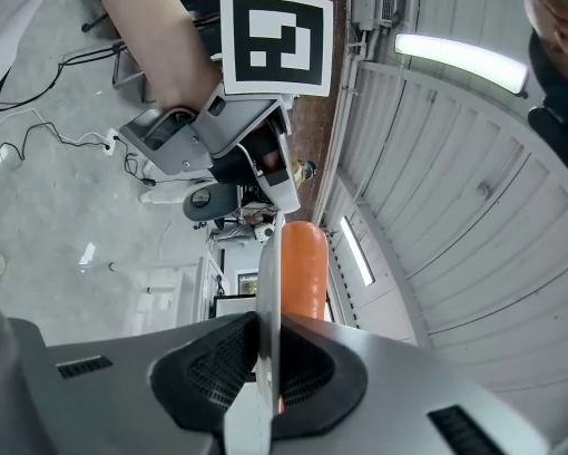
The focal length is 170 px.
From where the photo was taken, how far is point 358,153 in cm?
299.4

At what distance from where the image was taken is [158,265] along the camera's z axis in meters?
0.948

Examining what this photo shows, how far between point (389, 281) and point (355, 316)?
156.7 centimetres

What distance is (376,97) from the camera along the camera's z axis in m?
2.114

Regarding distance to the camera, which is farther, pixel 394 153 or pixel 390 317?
pixel 390 317

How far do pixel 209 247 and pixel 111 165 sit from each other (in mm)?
2748

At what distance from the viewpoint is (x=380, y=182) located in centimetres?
251.6

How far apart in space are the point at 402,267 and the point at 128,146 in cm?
368.6

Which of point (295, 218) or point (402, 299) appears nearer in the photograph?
point (402, 299)

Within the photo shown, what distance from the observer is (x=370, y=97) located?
225.3 centimetres

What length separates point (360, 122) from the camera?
8.818 ft

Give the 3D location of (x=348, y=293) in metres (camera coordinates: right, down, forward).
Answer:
(1.618, 1.642, 3.962)

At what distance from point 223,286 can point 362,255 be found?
2215 millimetres

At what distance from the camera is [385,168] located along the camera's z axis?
234.5cm

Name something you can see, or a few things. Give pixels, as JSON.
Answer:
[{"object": "plate", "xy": [267, 282]}, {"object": "carrot", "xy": [305, 271]}]

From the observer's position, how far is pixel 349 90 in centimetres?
213.1

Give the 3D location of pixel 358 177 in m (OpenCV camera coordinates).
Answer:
(1.474, -0.965, 3.147)

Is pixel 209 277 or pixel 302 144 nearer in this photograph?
pixel 209 277
